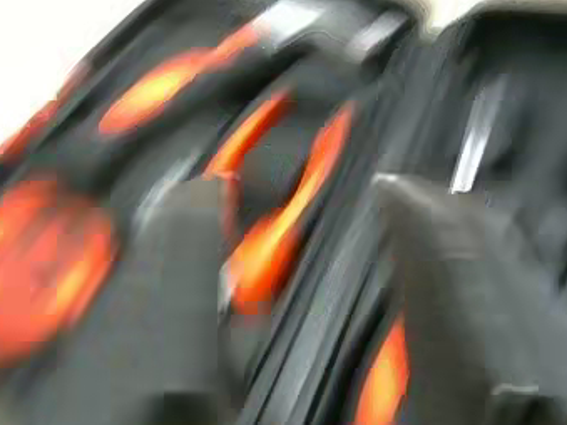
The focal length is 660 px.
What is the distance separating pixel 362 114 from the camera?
0.851ft

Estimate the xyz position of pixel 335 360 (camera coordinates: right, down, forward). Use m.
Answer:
(0.015, 0.042, 0.188)

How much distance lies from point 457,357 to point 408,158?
178 millimetres

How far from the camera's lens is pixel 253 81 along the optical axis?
0.962 feet

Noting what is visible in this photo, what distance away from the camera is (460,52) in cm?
28.4

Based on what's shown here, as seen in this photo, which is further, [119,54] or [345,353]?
[119,54]

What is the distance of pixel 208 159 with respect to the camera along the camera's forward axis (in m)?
0.254

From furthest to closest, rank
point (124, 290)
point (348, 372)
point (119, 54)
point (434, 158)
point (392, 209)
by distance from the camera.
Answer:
point (119, 54), point (434, 158), point (348, 372), point (392, 209), point (124, 290)

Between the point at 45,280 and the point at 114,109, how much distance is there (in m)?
0.088

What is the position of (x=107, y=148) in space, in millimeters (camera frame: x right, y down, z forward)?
(-68, -25, 256)

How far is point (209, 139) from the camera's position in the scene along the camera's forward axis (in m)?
0.264

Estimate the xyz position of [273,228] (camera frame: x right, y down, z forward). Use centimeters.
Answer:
(-0.4, 0.5, 22.4)

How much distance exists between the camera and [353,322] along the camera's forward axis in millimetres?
196

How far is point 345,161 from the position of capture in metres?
0.241

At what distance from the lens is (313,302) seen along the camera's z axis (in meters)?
0.200

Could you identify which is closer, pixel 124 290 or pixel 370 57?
pixel 124 290

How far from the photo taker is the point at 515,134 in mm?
262

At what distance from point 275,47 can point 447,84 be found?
0.081 metres

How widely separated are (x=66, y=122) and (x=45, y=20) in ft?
0.573

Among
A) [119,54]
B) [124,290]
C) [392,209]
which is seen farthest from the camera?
[119,54]

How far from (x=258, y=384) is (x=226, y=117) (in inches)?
4.96

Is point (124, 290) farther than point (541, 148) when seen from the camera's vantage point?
No
